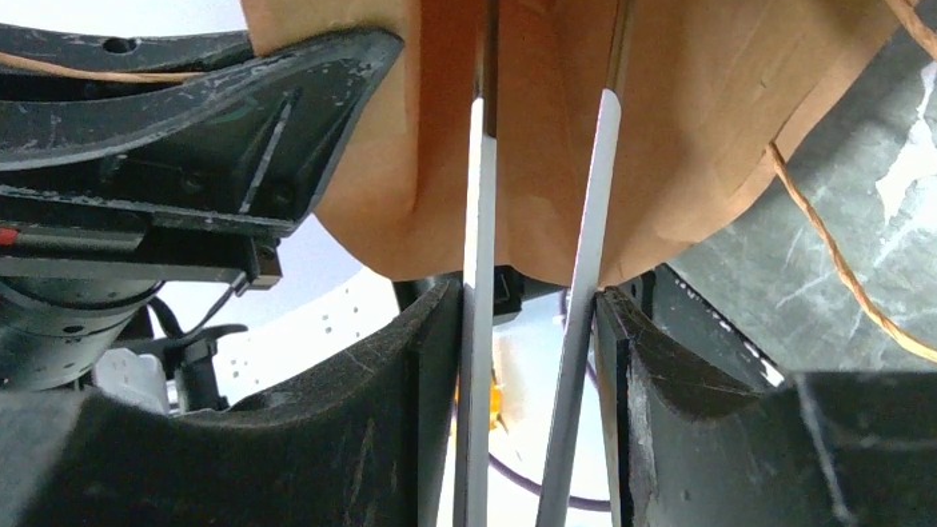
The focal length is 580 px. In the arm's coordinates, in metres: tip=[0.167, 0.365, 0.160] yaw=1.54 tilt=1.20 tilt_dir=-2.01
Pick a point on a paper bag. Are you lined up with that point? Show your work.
Paper bag: at (764, 15)
Going straight down, the gripper lands at: (931, 199)
Offset right in the picture ≈ -0.060 m
Offset up in the picture ≈ 0.055 m
Picture right, in the arm's axes = (cos(yaw), sin(yaw)) = (cos(1.54), sin(1.54)) = (0.031, 1.000)
Picture up, in the arm's axes = (-sin(yaw), cos(yaw)) = (-1.000, 0.031)
Move = offset right · picture right + offset up · picture up = -0.060 · (0.031, 1.000) + 0.055 · (-1.000, 0.031) = (-0.057, -0.058) m
Target = tip + move = (0.167, 0.365) + (-0.057, -0.058) = (0.110, 0.307) m
Distance to move = √((-0.057)² + (-0.058)²) = 0.081 m
Lined up (within 0.02 m)? 0.081 ≥ 0.02, so no
